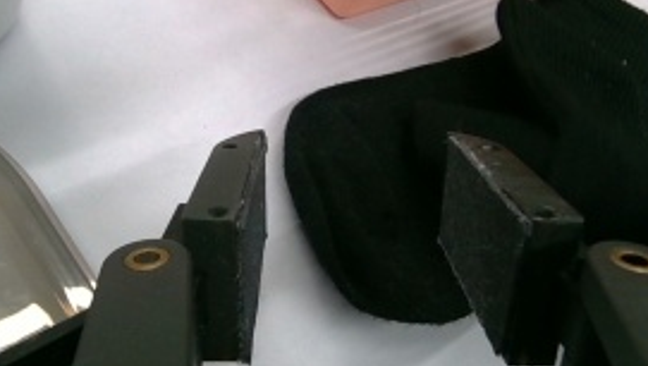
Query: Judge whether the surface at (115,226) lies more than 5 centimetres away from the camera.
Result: Yes
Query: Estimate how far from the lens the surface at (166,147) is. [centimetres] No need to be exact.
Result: 14 centimetres
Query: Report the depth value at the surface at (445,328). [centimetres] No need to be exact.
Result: 14 centimetres
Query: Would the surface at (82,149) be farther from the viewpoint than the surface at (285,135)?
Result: No
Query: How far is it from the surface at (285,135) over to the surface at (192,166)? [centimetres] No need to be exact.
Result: 3 centimetres
